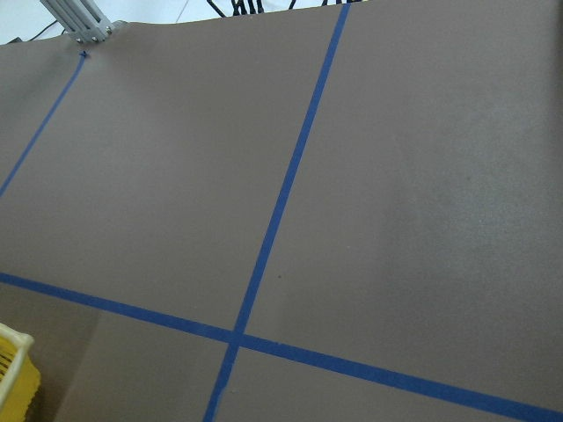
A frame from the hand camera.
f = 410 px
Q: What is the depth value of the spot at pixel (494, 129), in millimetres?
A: 341 mm.
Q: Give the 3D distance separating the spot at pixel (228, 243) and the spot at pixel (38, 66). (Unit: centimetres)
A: 51.6 cm.
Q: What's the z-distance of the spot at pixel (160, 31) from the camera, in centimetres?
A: 58.4 cm.
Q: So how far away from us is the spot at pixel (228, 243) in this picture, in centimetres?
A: 37.2 cm.
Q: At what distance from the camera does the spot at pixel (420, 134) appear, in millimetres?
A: 362 mm.
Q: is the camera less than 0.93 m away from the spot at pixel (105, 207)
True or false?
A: True.
